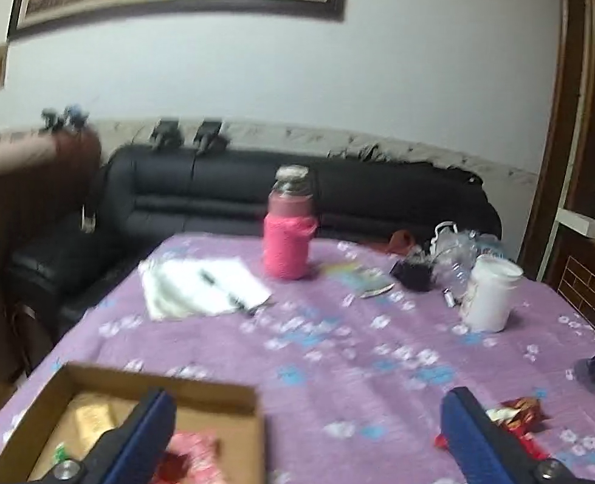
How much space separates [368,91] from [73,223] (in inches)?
57.31

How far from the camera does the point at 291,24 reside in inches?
61.59

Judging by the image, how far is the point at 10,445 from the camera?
0.651 feet

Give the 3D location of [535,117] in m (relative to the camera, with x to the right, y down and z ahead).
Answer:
(1.278, -0.722, 1.663)

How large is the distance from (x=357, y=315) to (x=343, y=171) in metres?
1.148

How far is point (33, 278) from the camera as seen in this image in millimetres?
1057

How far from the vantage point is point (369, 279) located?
0.665 meters

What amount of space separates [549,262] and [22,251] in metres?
2.173

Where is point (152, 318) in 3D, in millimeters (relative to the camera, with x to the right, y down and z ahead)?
(-193, 97, 465)

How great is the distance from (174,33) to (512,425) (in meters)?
1.941

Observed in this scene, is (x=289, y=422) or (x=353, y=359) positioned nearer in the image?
(x=289, y=422)

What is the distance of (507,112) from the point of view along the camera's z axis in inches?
65.60

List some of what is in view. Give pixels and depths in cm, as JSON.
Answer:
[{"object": "purple tablecloth", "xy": [344, 366], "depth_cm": 41.6}]

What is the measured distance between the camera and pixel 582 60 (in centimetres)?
127.2

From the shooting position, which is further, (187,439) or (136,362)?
(136,362)

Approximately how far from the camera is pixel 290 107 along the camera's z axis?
1.694 metres

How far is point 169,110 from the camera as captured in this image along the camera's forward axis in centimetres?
168.7

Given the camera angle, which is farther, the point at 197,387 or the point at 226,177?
the point at 226,177
